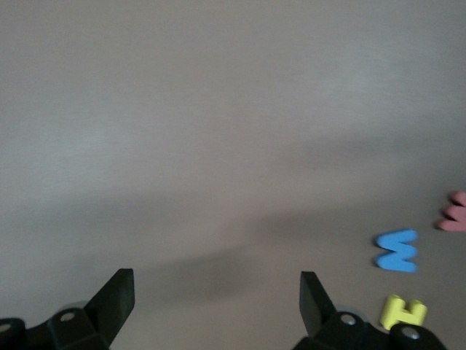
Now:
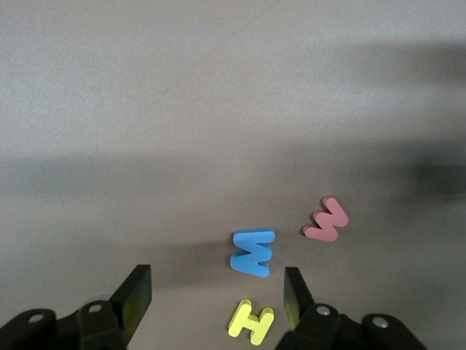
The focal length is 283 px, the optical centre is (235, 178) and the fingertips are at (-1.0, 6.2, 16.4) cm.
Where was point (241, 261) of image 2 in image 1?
[388, 259]
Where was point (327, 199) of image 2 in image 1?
[456, 194]
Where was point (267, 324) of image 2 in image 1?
[420, 314]
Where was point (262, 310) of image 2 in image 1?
[410, 303]
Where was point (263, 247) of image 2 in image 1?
[406, 245]
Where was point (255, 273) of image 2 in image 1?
[402, 269]
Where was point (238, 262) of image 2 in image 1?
[385, 260]
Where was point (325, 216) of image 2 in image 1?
[458, 209]
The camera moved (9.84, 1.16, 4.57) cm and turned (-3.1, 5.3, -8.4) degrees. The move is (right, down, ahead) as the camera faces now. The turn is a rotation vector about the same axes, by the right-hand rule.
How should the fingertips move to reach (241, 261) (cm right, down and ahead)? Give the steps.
Same point in image 1: (388, 259)
Lens distortion: small
Without the rotation = (388, 259) rotated by (3.1, -5.3, 8.4) degrees = (342, 258)
Parallax in x = 342 − 241 = 101 px
Pixels from centre = 342 − 235 = 107 px
Depth = (focal length × move right − pixels from centre × move ahead) / parallax = (283 × 9.84 − 107 × 4.57) / 101 = (2784.72 − 488.99) / 101 = 2295.73 / 101 = 22.7 cm
Right of the camera = (x − centre x) × depth / focal length = (241 − 235) × 22.7 / 283 = 0.5 cm
Down from the camera = (y − centre y) × depth / focal length = (261 − 178) × 22.7 / 283 = 6.7 cm
From the fingertips = (right, down, depth) − fingertips = (0.5, 6.7, 22.7) − (-1.0, 6.2, 16.4) = (1.5, 0.5, 6.3) cm
Would the fingertips close on that exact spot? no
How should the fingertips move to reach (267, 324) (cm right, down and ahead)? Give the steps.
Same point in image 1: (420, 314)
Lens distortion: small
Without the rotation = (420, 314) rotated by (3.1, -5.3, 8.4) degrees = (362, 311)
Parallax in x = 362 − 267 = 95 px
Pixels from centre = 362 − 235 = 127 px
Depth = (focal length × move right − pixels from centre × move ahead) / parallax = (283 × 9.84 − 127 × 4.57) / 95 = (2784.72 − 580.39) / 95 = 2204.33 / 95 = 23.2 cm
Right of the camera ≈ 2.7 cm
Down from the camera ≈ 12.1 cm
From the fingertips = (right, down, depth) − fingertips = (2.7, 12.1, 23.2) − (-1.0, 6.2, 16.4) = (3.7, 5.9, 6.8) cm
Would the fingertips close on that exact spot? no
